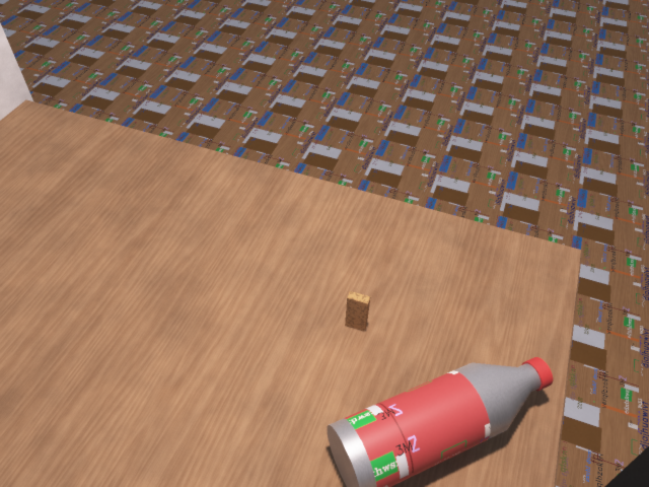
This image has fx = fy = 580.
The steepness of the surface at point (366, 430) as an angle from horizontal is 10 degrees.
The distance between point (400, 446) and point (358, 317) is 16 centimeters.
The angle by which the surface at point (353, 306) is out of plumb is 0 degrees.
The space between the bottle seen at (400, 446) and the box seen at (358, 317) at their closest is 10 centimeters.
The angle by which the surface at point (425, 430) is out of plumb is 65 degrees.
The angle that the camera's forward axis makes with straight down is 42 degrees.
